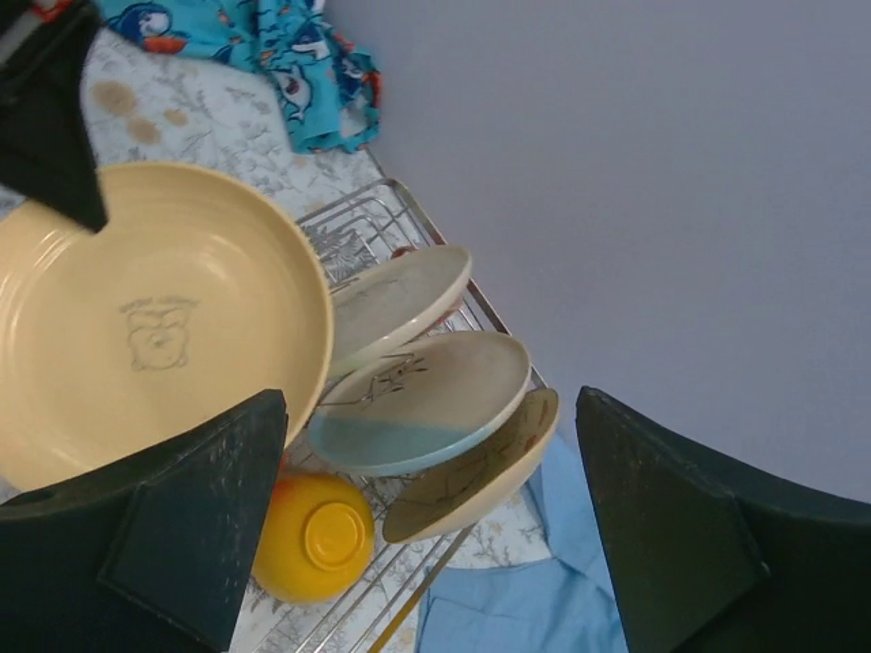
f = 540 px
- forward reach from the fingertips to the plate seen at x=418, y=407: 15.9cm.
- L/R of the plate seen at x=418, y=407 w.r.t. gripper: Left.
